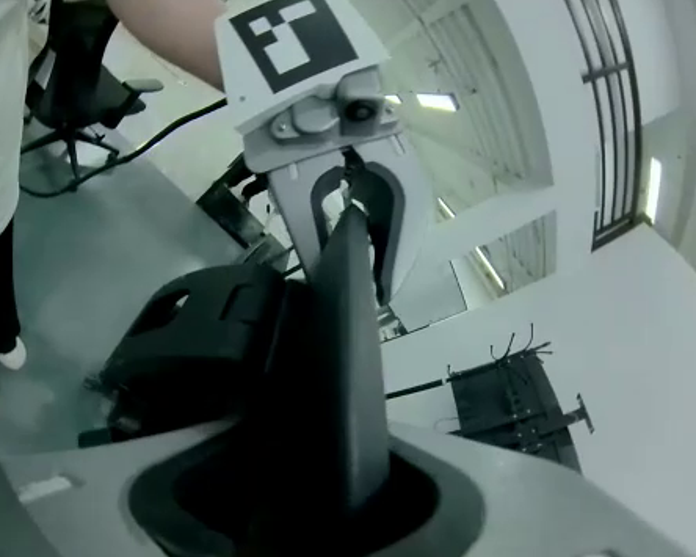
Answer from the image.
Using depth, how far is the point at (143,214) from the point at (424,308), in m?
2.98

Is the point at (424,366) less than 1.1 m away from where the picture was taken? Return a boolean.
false

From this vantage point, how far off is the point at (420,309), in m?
3.00

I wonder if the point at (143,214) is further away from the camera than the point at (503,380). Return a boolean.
false

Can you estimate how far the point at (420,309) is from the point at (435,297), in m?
0.26

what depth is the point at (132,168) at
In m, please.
1.04

